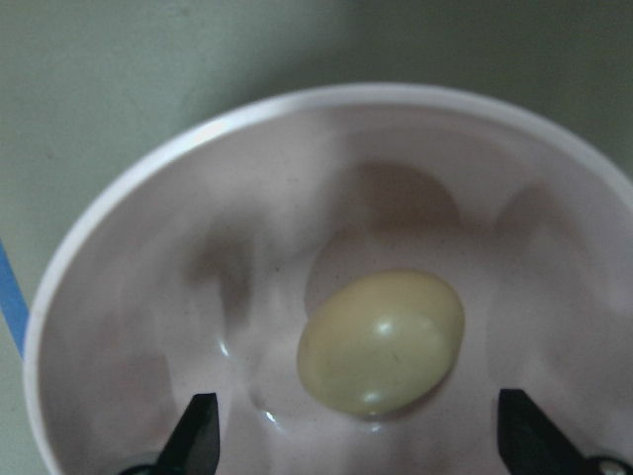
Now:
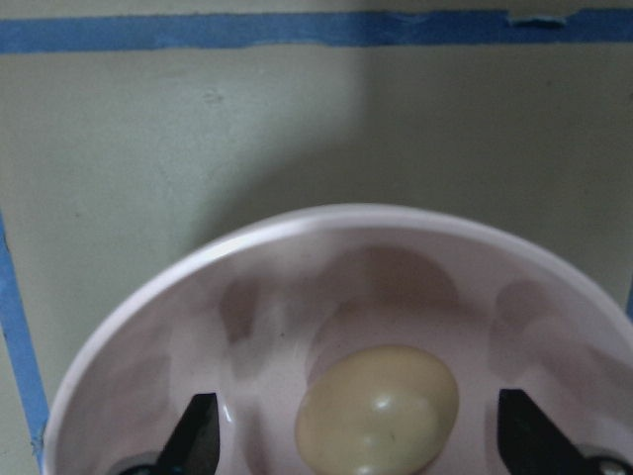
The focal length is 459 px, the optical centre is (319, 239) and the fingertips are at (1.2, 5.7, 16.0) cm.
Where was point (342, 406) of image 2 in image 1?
[343, 332]
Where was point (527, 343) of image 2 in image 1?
[535, 256]
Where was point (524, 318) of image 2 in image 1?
[531, 228]
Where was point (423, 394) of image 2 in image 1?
[427, 315]
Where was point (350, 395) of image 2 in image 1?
[350, 321]
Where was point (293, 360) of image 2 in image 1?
[291, 295]
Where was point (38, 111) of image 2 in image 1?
out of view
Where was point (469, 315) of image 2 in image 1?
[471, 232]
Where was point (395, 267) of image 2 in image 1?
[389, 187]
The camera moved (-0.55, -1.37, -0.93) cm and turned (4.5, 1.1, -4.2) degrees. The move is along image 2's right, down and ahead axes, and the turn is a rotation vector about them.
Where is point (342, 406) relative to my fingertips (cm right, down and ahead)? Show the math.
Same point in image 1: (343, 332)
Lens distortion: small
With the camera's turn undone = (343, 332) rotated by (-4.5, -1.1, 4.2) degrees = (326, 371)
Disparity in y = 371 - 406 = -35 px
Pixels from centre = 371 - 239 = 132 px
Depth = (focal length · move down - pixels from centre · move ahead) / disparity = (459 · (-1.37) - 132 · (-0.93)) / (-35) = (-628.83 - (-122.76)) / (-35) = -506.07 / (-35) = 14.5 cm
Right of the camera = (x - centre x) · depth / focal length = (342 - 319) · 14.5 / 459 = 0.7 cm
Down from the camera = (y - centre y) · depth / focal length = (406 - 239) · 14.5 / 459 = 5.3 cm
From the fingertips = (right, down, depth) - fingertips = (0.7, 5.3, 14.5) - (1.2, 5.7, 16.0) = (-0.5, -0.4, -1.5) cm
Is that point where the fingertips would close? yes
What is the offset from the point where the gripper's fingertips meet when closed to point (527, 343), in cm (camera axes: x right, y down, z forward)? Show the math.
Same point in image 1: (535, 256)
Lens distortion: small
With the camera's turn undone = (535, 256) rotated by (-4.5, -1.1, 4.2) degrees = (523, 307)
Disparity in y = 307 - 343 = -36 px
Pixels from centre = 307 - 239 = 68 px
Depth = (focal length · move down - pixels from centre · move ahead) / disparity = (459 · (-1.37) - 68 · (-0.93)) / (-36) = (-628.83 - (-63.24)) / (-36) = -565.59 / (-36) = 15.7 cm
Right of the camera = (x - centre x) · depth / focal length = (527 - 319) · 15.7 / 459 = 7.1 cm
Down from the camera = (y - centre y) · depth / focal length = (343 - 239) · 15.7 / 459 = 3.6 cm
From the fingertips = (right, down, depth) - fingertips = (7.1, 3.6, 15.7) - (1.2, 5.7, 16.0) = (5.9, -2.1, -0.3) cm
Is that point where the fingertips would close? no
